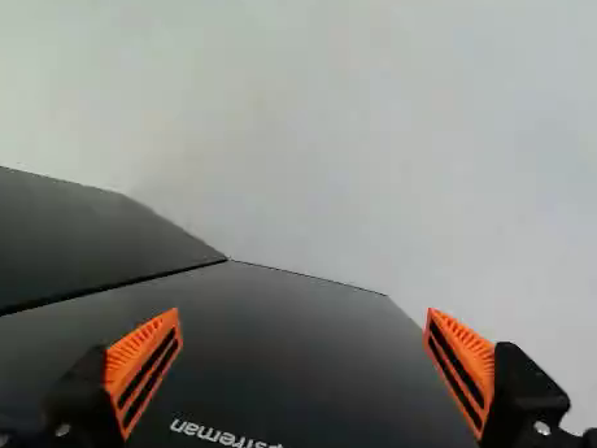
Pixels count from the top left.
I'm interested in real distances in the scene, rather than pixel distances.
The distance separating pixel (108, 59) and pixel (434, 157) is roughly 39.9 inches.
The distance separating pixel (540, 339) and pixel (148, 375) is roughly 40.5 inches.
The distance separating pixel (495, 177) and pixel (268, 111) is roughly 25.9 inches.
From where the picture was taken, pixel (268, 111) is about 36.4 inches away.
